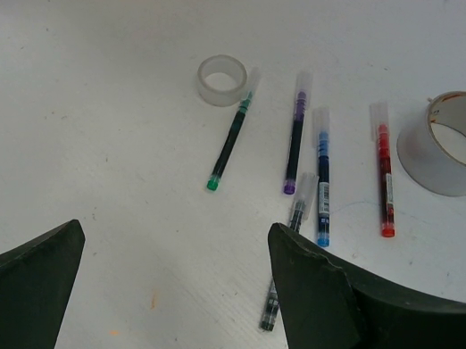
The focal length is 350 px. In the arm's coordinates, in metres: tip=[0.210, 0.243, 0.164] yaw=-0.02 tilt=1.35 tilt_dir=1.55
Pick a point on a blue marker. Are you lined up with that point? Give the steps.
Blue marker: pixel (320, 115)
Spot straight below the gripper: (181, 294)
Error right in the picture ≈ 0.138 m
Error up in the picture ≈ 0.175 m
Picture right, in the arm's axes = (cos(yaw), sin(yaw)) = (cos(-0.02), sin(-0.02)) = (1.000, -0.020)
Picture up, in the arm's axes = (-sin(yaw), cos(yaw)) = (0.020, 1.000)
Move = error right * picture right + error up * picture up = 0.138 * (1.000, -0.020) + 0.175 * (0.020, 1.000) = (0.142, 0.172) m
New position = tip + move = (0.210, 0.243) + (0.142, 0.172) = (0.352, 0.415) m
Length of the move = sqrt(0.142^2 + 0.172^2) = 0.223 m
Lined up (within 0.02 m)? 0.223 >= 0.02, so no
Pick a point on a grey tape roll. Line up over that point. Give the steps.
Grey tape roll: pixel (426, 161)
Spot straight below the gripper: (181, 294)
Error right in the picture ≈ 0.213 m
Error up in the picture ≈ 0.109 m
Picture right, in the arm's axes = (cos(yaw), sin(yaw)) = (cos(-0.02), sin(-0.02)) = (1.000, -0.020)
Picture up, in the arm's axes = (-sin(yaw), cos(yaw)) = (0.020, 1.000)
Move = error right * picture right + error up * picture up = 0.213 * (1.000, -0.020) + 0.109 * (0.020, 1.000) = (0.215, 0.105) m
New position = tip + move = (0.210, 0.243) + (0.215, 0.105) = (0.425, 0.348) m
Length of the move = sqrt(0.215^2 + 0.105^2) = 0.239 m
Already lined up (within 0.02 m)? 0.239 >= 0.02, so no
